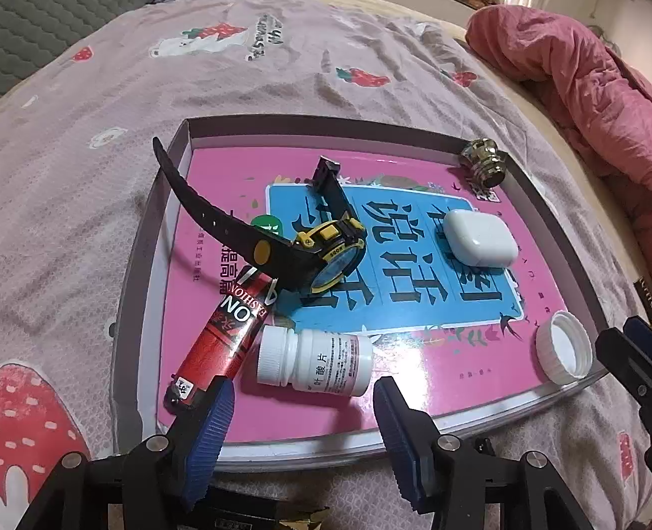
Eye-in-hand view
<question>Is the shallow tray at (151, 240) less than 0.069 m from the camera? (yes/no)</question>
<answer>no</answer>
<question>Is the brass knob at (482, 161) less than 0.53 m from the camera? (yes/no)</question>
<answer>yes</answer>
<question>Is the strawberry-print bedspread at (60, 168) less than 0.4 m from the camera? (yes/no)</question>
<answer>yes</answer>
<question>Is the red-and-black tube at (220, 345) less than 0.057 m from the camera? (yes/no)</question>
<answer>no</answer>
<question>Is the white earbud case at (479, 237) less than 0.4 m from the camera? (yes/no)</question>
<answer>yes</answer>
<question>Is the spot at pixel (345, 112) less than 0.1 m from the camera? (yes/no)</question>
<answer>no</answer>
